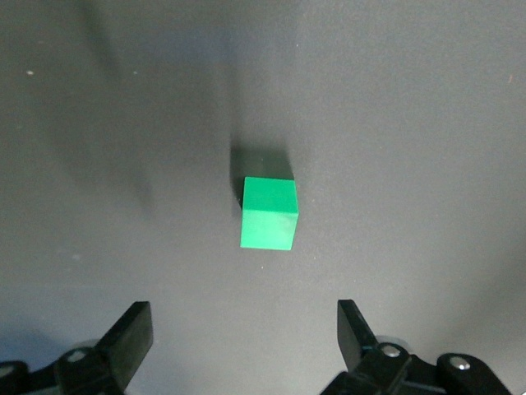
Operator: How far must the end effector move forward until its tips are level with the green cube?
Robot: 0.037m
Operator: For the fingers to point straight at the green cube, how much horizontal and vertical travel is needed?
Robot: Right 0.014m; up 0.053m
